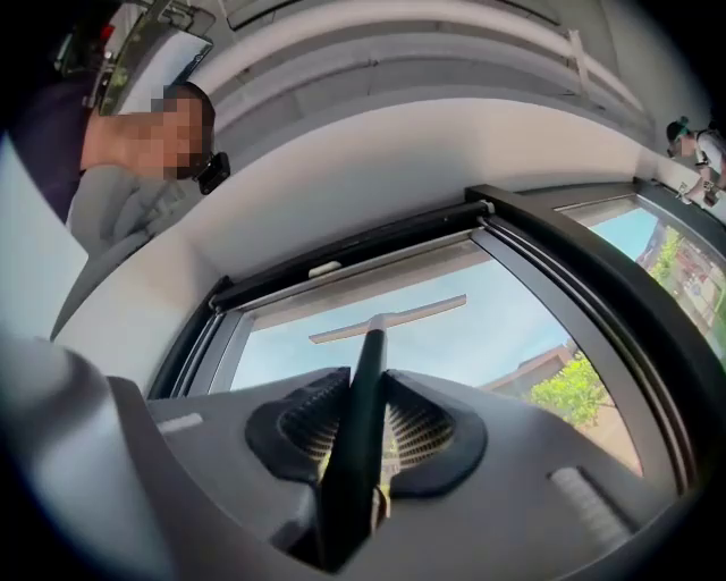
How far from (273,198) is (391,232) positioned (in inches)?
12.56

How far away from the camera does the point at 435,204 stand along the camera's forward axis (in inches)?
17.27

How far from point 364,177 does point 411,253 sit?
0.742 ft

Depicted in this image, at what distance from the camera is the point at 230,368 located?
1.293ft

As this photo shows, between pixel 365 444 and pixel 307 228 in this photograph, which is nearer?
pixel 365 444

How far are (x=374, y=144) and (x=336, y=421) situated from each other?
0.49m

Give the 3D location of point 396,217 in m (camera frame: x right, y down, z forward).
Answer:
(0.088, -0.193, 0.457)

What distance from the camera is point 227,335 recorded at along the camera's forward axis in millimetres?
420

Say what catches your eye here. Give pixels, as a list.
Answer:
- blade (391, 321)

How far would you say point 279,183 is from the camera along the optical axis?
0.37 metres

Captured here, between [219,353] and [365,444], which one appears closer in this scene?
[365,444]

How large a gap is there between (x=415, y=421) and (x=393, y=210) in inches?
18.36

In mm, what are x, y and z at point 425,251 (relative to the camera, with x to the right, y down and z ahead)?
(161, -93, 434)

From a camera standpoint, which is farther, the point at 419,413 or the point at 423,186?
the point at 423,186

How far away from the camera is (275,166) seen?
343 millimetres

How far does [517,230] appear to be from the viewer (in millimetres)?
252

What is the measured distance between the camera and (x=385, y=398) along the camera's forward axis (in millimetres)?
98

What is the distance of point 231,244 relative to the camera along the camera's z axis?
45.4 cm
